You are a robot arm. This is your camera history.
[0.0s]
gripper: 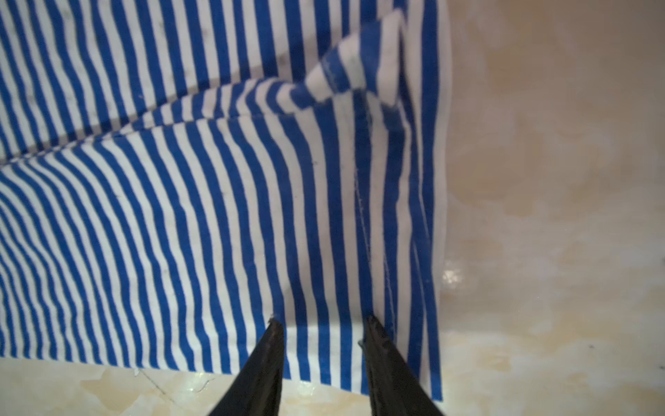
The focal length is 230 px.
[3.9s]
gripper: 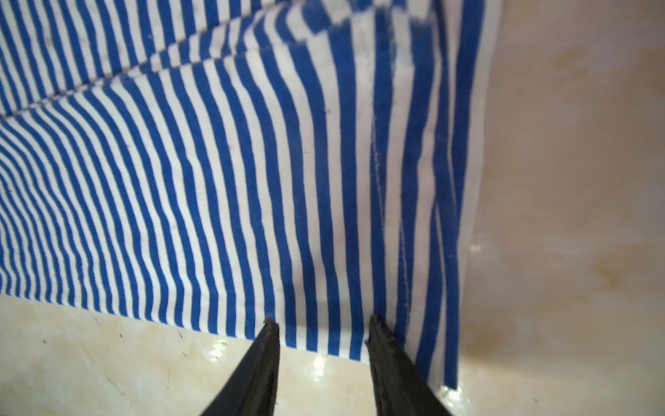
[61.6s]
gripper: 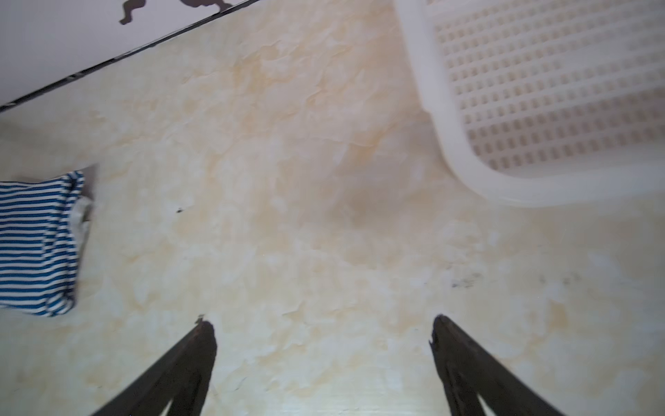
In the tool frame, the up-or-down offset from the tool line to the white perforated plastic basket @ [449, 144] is 5cm up.
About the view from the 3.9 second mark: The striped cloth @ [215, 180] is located 7cm from the end effector's fingertips.
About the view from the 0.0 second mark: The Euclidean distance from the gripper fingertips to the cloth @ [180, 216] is 7cm.
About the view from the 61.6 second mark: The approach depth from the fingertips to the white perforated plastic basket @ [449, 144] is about 7cm.
